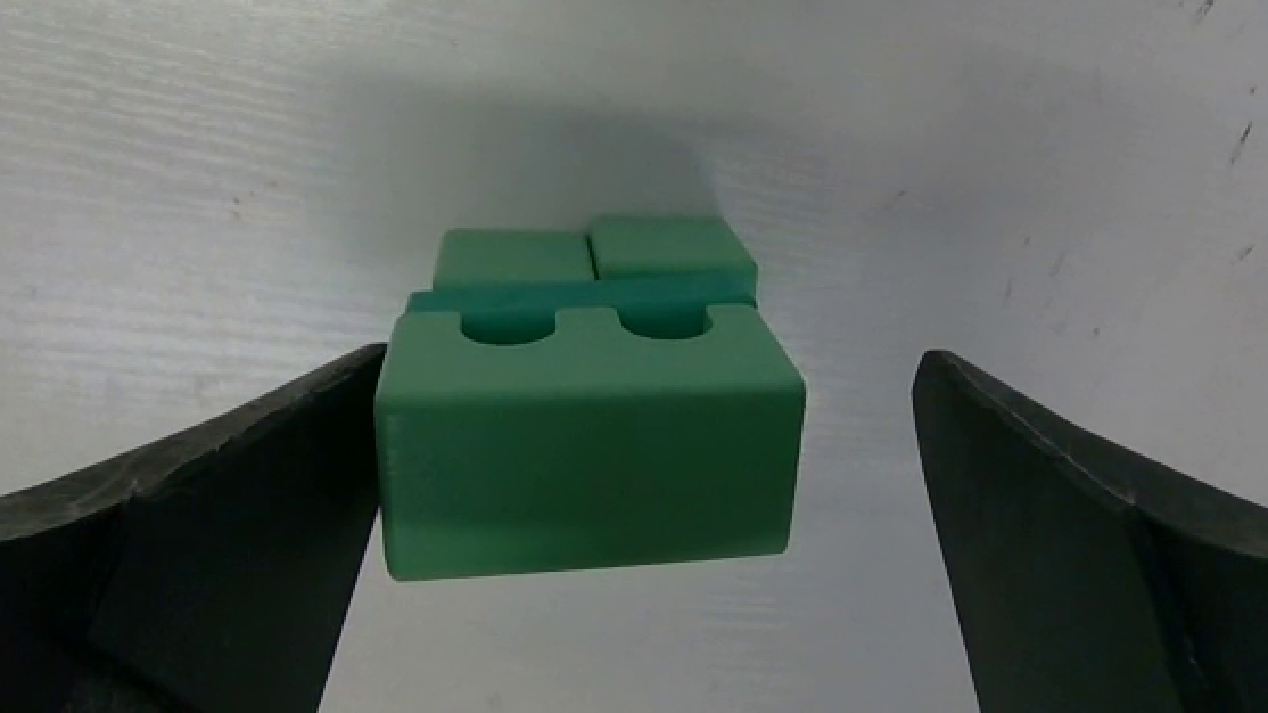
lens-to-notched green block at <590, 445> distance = 123 mm
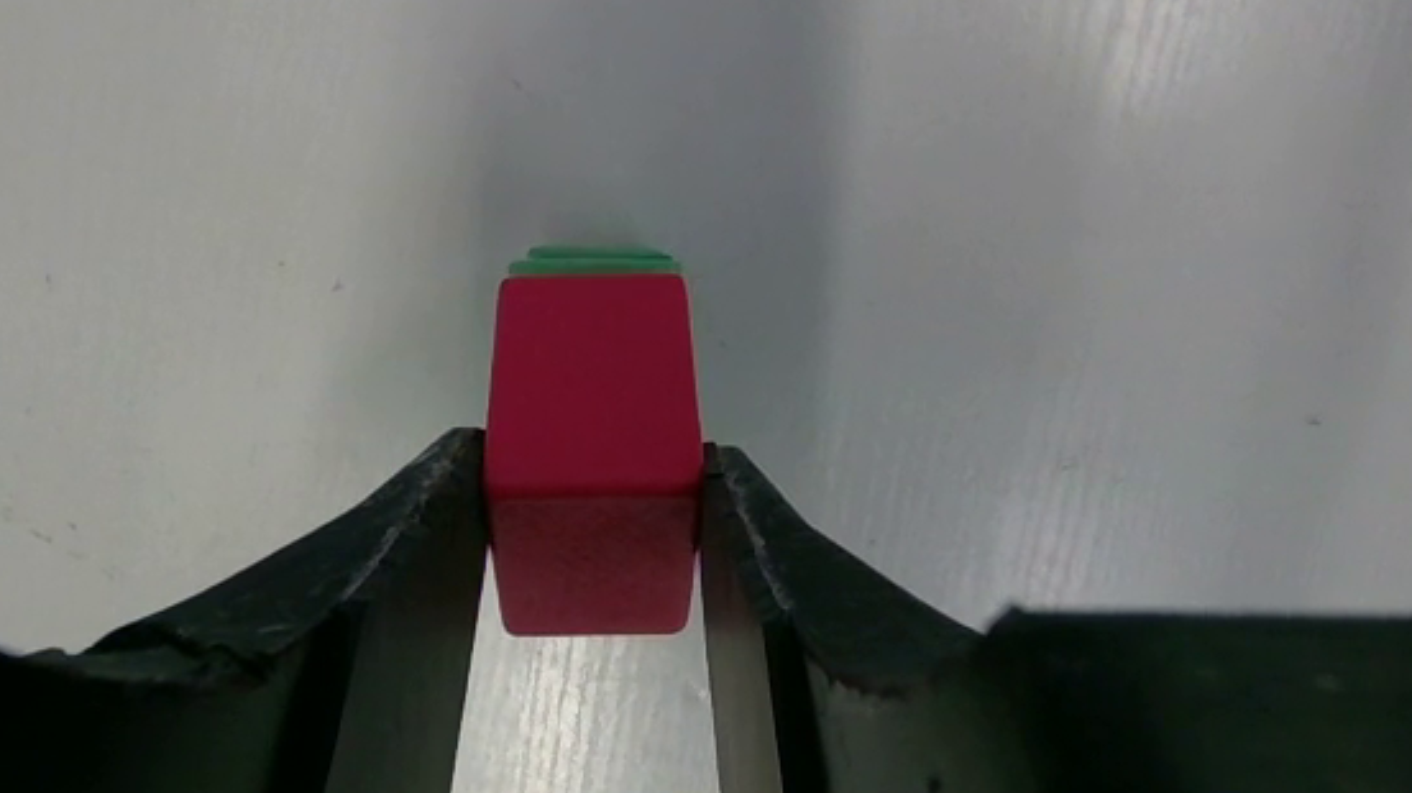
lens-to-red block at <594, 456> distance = 139 mm
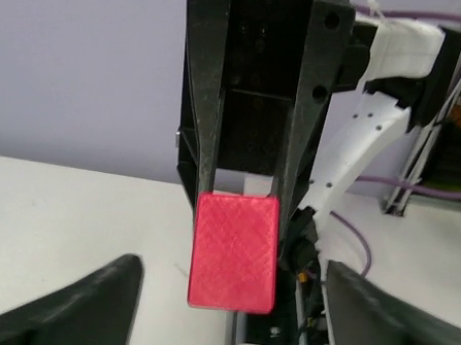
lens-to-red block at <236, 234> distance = 145 mm
